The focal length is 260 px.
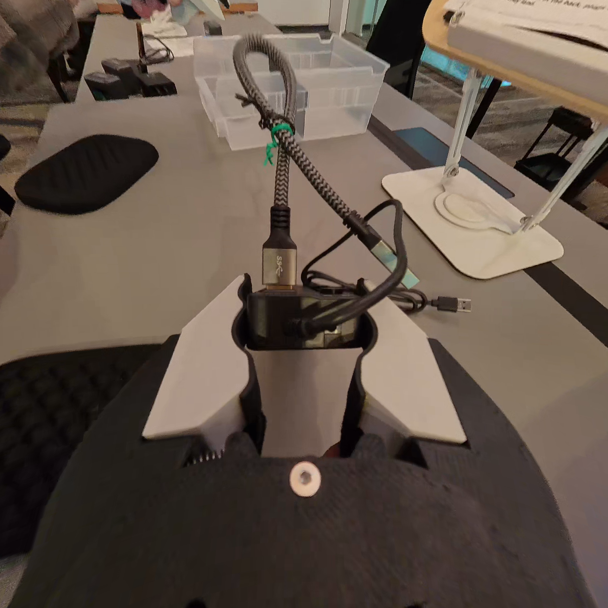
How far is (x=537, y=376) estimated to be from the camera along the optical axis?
0.774 ft

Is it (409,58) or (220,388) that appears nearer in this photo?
(220,388)

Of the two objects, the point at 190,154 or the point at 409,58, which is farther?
the point at 409,58

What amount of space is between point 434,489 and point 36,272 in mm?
392

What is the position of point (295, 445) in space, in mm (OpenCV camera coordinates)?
(-6, 108, 195)

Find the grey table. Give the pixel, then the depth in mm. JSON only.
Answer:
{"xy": [164, 263], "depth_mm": 291}

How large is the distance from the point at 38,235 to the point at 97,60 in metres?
0.967

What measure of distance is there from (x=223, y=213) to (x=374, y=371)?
331 millimetres

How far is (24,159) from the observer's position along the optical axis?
168.8 centimetres

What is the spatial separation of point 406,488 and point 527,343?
0.290m

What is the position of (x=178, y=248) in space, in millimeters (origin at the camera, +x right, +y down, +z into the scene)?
(-150, -67, 305)

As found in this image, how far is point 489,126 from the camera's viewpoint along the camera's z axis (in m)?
2.331

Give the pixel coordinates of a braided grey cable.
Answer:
[283,184]

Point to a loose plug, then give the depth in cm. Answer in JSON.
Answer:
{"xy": [454, 304], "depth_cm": 26.0}

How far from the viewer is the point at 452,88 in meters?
2.853

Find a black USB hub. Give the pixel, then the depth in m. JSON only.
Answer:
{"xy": [301, 324], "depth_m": 0.093}

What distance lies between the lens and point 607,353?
25.3cm

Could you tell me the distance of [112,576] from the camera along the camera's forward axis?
38 mm

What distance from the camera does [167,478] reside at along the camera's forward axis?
49mm

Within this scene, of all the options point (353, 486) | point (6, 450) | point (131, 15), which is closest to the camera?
point (353, 486)

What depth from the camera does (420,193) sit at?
0.387m
